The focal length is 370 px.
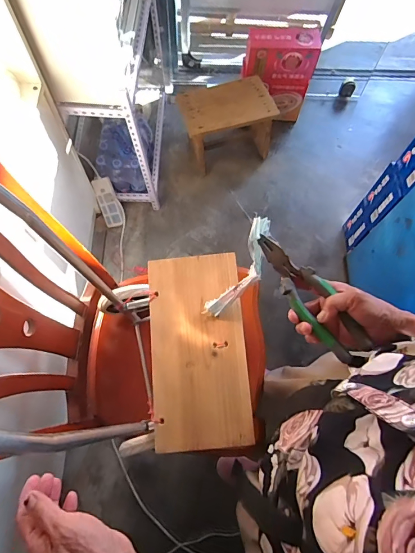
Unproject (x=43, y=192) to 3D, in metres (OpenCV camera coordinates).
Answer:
(-0.472, -0.243, 1.044)

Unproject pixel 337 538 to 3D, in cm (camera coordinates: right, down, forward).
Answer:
(7.9, 16.0, 23.0)

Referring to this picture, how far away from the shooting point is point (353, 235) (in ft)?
4.52

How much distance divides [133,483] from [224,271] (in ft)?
2.79

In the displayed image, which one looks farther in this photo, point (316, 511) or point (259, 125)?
point (259, 125)

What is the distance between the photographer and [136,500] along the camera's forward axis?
45.57 inches

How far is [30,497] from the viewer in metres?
0.36

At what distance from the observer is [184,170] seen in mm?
1666

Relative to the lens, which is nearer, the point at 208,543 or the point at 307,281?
the point at 307,281

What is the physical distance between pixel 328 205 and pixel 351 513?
1.43m

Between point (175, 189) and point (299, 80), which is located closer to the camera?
point (299, 80)

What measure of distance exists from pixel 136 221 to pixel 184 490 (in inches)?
38.79

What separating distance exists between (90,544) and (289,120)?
166.6cm

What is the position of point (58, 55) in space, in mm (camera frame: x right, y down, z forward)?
(-375, -554, 905)

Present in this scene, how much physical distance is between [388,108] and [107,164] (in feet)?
4.31

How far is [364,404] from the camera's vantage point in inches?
12.00

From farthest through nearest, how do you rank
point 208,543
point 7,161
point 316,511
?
point 208,543 → point 7,161 → point 316,511

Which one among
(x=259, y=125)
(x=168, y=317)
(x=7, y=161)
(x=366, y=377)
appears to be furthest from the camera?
(x=259, y=125)

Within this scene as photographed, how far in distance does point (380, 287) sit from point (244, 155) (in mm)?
800

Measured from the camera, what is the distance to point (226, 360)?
668mm

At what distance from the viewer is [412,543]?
199mm

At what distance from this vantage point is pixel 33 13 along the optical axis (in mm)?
815

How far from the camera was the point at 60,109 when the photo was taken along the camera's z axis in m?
1.03
